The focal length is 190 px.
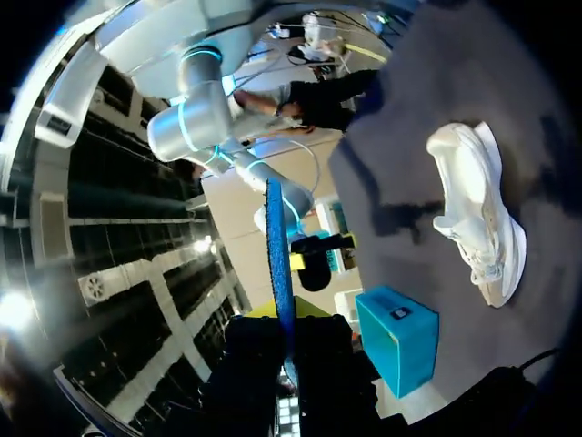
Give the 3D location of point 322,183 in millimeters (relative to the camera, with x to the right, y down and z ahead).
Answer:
(392, -472, 2243)

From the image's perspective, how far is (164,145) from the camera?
31.1 centimetres

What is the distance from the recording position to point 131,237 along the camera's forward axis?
325.8 centimetres

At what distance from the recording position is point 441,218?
0.19m

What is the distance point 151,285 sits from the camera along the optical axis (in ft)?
11.39

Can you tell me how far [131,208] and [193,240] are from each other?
257.5 cm

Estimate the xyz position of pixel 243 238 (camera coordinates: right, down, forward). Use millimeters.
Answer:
(-557, 181, 2266)

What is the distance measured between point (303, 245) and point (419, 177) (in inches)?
12.20

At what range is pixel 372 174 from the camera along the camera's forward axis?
0.59m

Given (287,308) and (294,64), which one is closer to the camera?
(287,308)

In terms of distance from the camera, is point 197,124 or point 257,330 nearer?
point 257,330

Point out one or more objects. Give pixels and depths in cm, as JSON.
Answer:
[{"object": "insole", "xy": [277, 264], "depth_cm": 8.0}]

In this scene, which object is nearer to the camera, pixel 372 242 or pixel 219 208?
pixel 372 242

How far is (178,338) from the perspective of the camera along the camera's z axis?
3669 mm

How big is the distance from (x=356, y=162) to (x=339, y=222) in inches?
49.04

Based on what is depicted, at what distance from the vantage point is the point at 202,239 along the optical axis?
20.118 ft

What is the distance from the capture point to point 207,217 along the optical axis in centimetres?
630.4

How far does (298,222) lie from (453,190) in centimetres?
39.9
